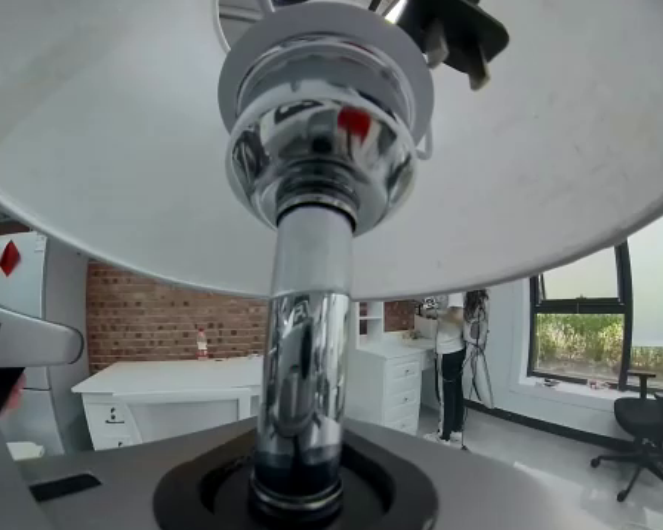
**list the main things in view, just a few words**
chrome pole, white desk, drawers, brick wall, window

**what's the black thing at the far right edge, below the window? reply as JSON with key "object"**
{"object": "office chair"}

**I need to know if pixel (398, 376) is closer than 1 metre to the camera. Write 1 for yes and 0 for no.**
0

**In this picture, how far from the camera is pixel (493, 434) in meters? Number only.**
1.36

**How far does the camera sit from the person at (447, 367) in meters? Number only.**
1.35

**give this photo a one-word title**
Workspace

